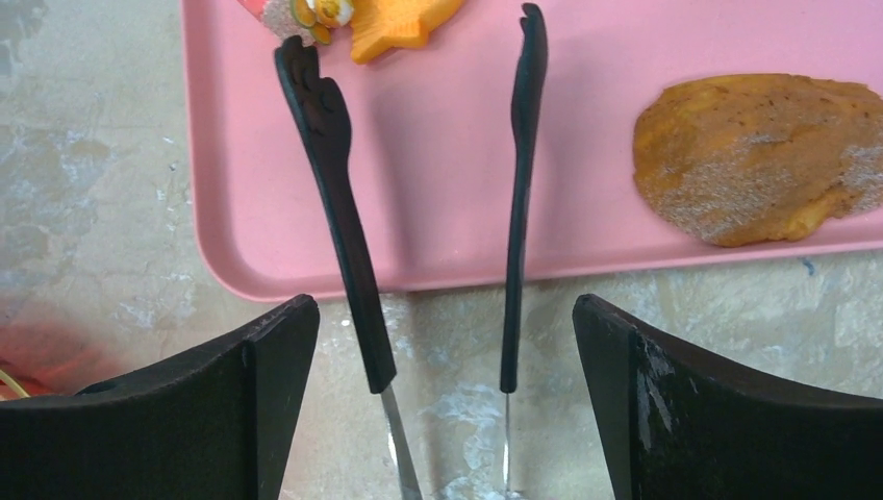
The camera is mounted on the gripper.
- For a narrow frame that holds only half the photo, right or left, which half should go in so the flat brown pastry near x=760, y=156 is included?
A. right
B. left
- A
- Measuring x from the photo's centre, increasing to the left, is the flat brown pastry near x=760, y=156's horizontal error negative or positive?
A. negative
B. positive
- A
